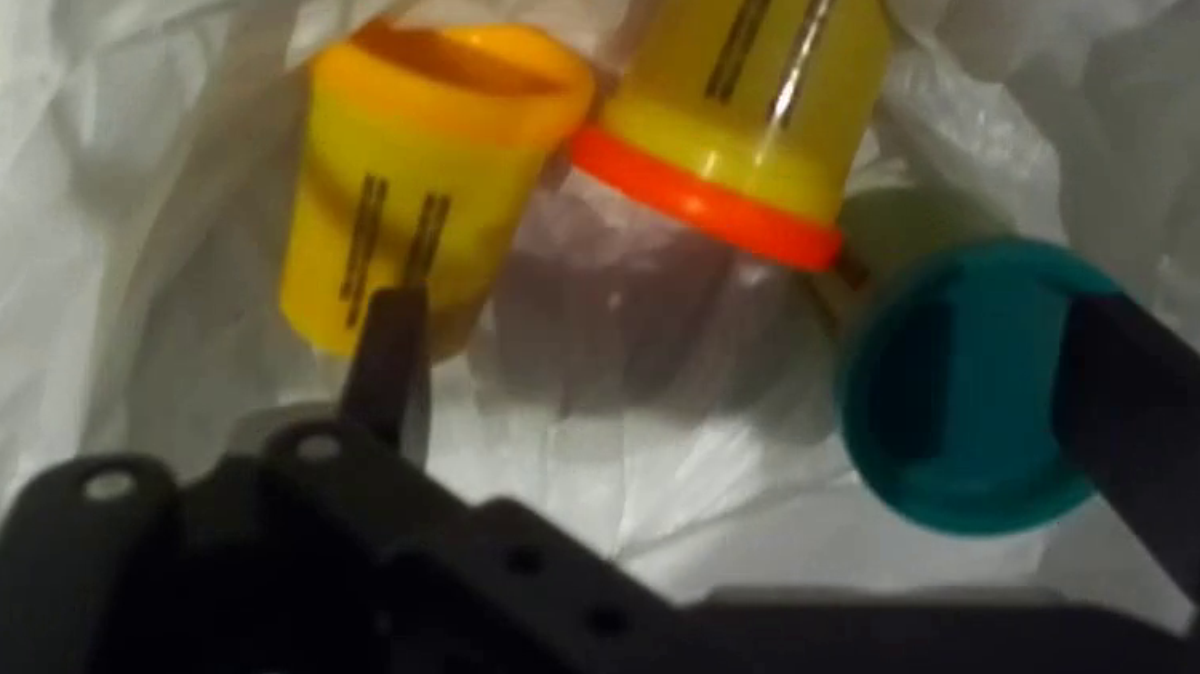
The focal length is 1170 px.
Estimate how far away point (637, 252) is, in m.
0.24
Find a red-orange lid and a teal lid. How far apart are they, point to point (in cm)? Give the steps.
Red-orange lid: at (706, 199), depth ≈ 18.8 cm
Teal lid: at (962, 372), depth ≈ 19.4 cm
Offset across the image ≈ 5.2 cm
Depth offset = 19.4 - 18.8 = 0.6 cm
Distance = √(offset across the image² + depth offset²) = √(5.2² + 0.6²) = 5.2 cm
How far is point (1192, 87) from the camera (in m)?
0.19
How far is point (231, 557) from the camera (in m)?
0.11
